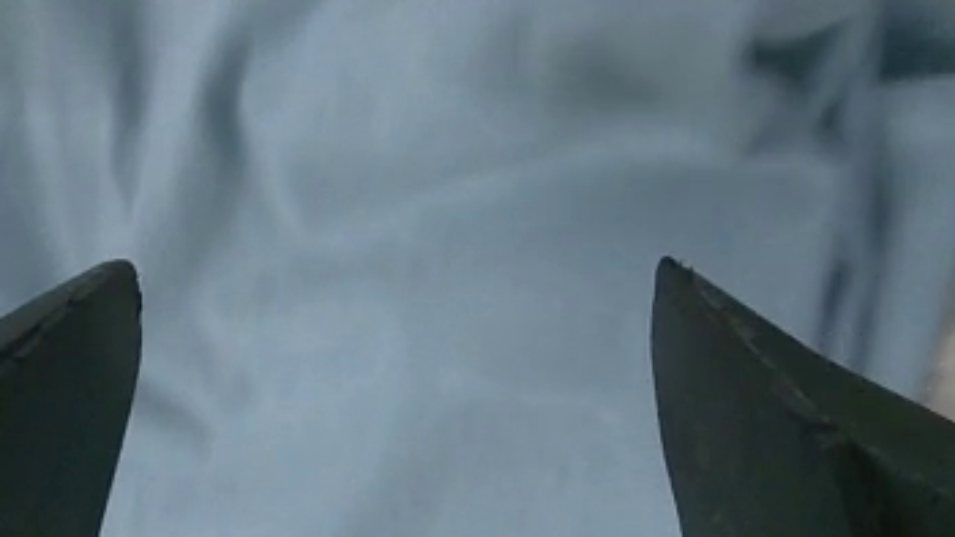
Is 0.05 metres more than the distance from the fingertips to the teal cloth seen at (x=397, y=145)? Answer yes or no. -> no
